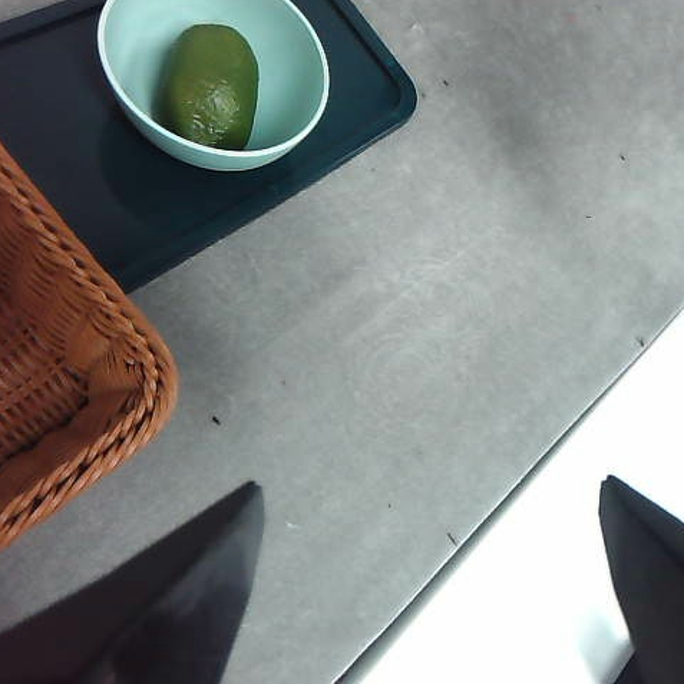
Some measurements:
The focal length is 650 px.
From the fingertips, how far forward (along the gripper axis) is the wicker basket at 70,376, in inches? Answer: 7.9
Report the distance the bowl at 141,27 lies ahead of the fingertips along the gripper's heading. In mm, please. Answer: 307
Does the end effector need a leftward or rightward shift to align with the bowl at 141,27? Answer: left
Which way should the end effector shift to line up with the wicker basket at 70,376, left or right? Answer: left
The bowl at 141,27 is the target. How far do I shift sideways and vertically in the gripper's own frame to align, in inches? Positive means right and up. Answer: [-6.6, 4.2]
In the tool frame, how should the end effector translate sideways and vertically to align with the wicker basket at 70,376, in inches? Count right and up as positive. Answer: [-7.3, -2.5]
